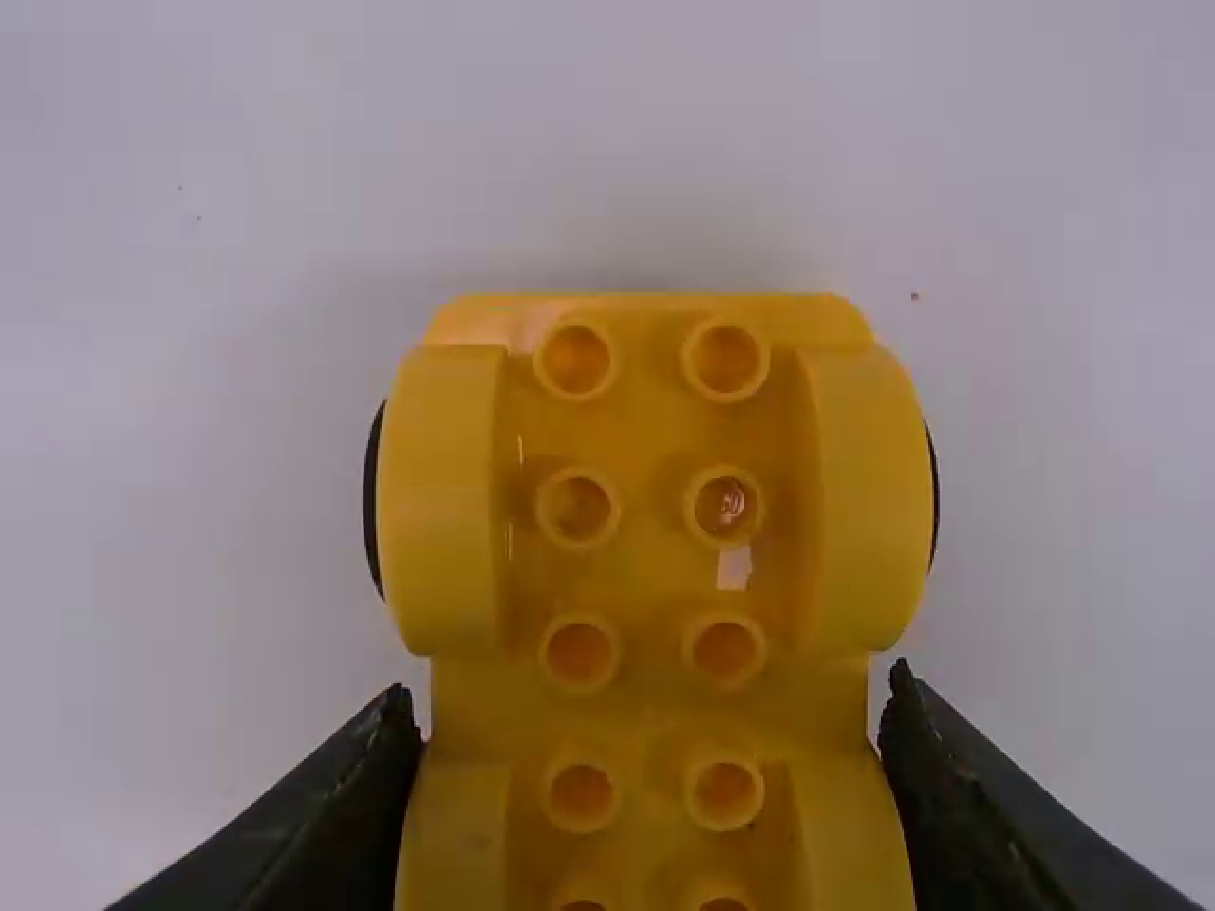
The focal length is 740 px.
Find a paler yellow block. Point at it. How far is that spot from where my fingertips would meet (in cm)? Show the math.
Where the fingertips would meet: pixel (627, 731), depth ≈ 9.5 cm
Paler yellow block: pixel (655, 501), depth ≈ 7.7 cm
Ahead = object depth - fingertip depth = 7.7 - 9.5 = -1.8 cm
Right of the fingertips ≈ 0.3 cm
Down from the fingertips ≈ -3.0 cm
Distance = sqrt(ahead^2 + right^2 + down^2) = sqrt((-1.8)^2 + 0.3^2 + (-3.0)^2) = 3.5 cm
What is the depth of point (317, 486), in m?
0.13
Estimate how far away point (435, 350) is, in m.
0.08
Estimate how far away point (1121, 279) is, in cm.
10.7
